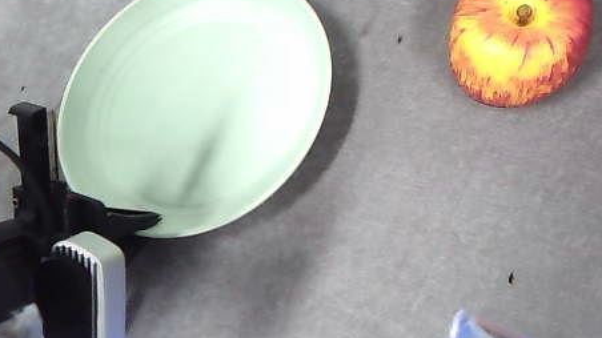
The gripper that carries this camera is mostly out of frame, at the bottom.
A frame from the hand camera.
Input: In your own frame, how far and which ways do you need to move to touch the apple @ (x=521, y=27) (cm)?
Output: right: 13.3; up: 5.0; forward: 19.4
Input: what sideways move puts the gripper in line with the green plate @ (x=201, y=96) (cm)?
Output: left: 3.5
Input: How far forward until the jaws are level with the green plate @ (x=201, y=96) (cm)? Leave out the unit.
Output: 31.4
